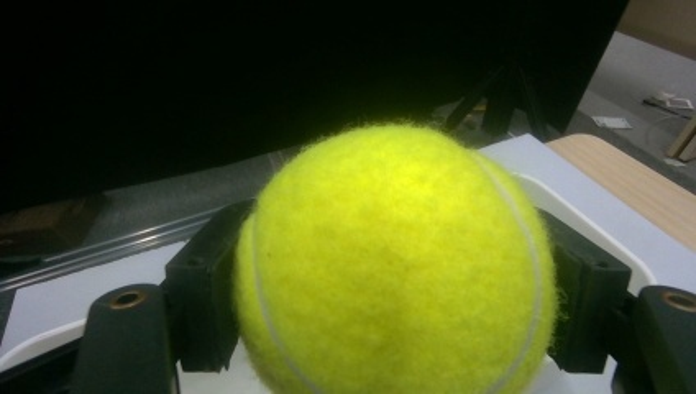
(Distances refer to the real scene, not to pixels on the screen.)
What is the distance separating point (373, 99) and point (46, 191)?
99.7cm

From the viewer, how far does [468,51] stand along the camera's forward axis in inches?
45.55

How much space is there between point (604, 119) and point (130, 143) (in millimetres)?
1901

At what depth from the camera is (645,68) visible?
1949 mm

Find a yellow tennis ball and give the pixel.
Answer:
(394, 263)

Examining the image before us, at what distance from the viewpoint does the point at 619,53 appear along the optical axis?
2095 mm

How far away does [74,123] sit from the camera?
887mm

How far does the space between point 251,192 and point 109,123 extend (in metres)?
0.483

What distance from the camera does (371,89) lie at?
1.141 m

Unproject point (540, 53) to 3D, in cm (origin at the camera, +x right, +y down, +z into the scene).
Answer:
(67.1, -49.7, 122.9)

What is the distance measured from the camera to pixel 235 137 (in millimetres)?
1081

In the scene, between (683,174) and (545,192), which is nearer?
(545,192)

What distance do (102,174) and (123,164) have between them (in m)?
0.068

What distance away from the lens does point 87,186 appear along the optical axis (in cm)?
102.5

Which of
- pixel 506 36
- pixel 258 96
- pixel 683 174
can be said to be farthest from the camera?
pixel 683 174

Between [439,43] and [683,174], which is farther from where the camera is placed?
[683,174]

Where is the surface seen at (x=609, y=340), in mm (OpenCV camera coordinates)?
(49, 27, 67)

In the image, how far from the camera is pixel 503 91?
53.33 inches
